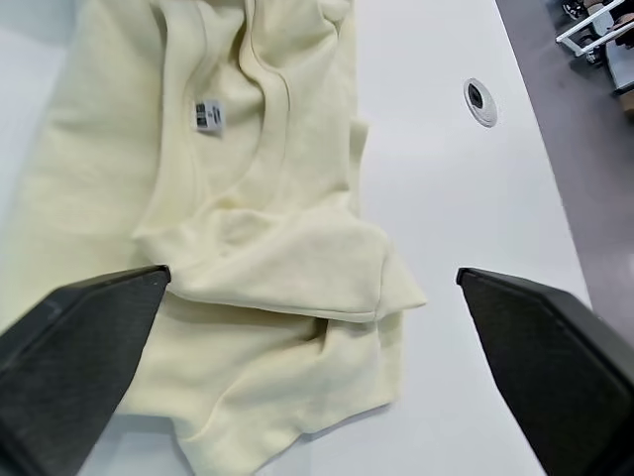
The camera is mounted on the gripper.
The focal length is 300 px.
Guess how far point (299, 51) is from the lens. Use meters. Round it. 0.19 meters
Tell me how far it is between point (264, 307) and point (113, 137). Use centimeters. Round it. 10 centimeters
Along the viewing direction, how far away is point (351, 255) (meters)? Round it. 0.15 meters
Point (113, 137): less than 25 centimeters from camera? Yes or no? yes
